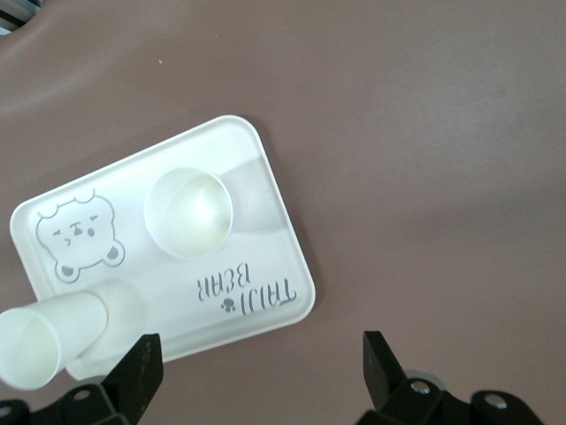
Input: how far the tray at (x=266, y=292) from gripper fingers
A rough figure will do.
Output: 200 millimeters
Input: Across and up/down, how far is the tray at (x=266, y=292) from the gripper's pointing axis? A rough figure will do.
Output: 7 millimeters left, 46 millimeters down
